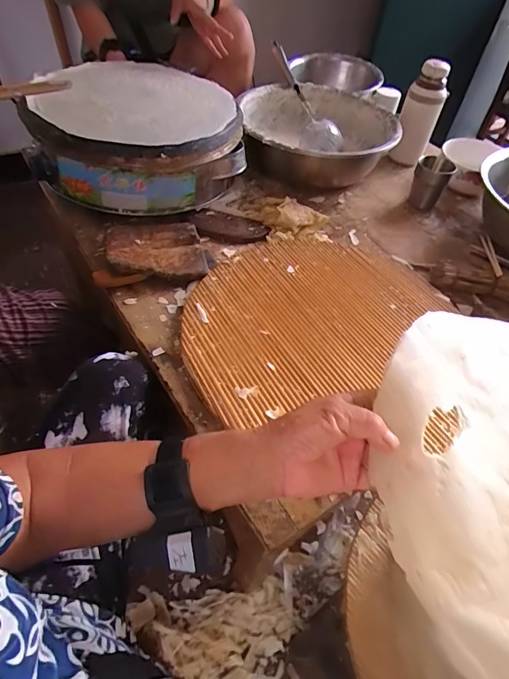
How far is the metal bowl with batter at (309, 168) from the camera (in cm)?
93.8
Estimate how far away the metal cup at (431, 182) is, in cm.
85.9
